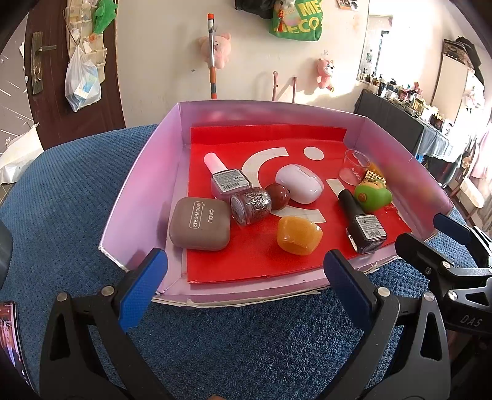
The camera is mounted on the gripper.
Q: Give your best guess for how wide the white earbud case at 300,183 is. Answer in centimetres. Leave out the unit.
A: 5.1
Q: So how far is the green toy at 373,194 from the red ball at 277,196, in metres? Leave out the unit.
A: 0.107
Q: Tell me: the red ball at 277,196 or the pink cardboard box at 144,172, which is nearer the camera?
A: pink cardboard box
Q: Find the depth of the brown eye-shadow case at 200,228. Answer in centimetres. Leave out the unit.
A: 14.2
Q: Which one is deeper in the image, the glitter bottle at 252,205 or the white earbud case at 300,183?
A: white earbud case
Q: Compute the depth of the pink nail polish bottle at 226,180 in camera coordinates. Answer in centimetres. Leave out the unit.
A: 18.6
